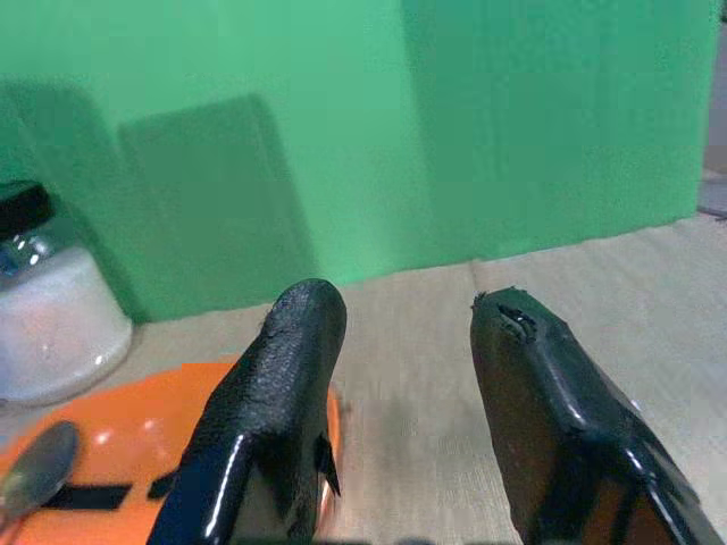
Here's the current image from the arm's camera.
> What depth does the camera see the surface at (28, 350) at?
14.9 in
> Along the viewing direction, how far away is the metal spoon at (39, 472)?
12.0 in
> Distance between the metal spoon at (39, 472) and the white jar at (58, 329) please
5.0 in
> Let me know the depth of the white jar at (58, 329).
15.3 in
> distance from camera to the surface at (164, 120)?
15.2 in
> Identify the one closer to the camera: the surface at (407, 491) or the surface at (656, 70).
The surface at (407, 491)
